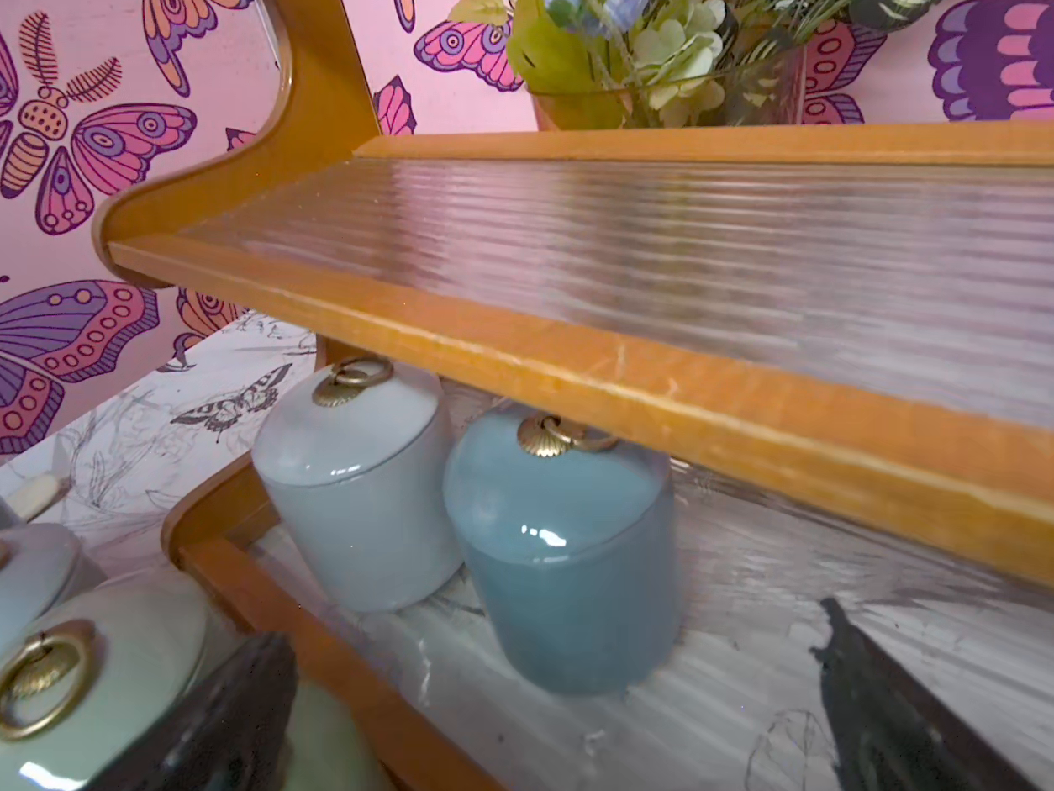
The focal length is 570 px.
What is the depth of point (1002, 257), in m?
0.12
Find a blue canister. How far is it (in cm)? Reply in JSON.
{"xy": [556, 493], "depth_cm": 16.8}
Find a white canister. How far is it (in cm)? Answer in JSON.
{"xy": [355, 441], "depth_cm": 20.7}
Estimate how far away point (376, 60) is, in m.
0.65
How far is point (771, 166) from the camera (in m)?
0.19
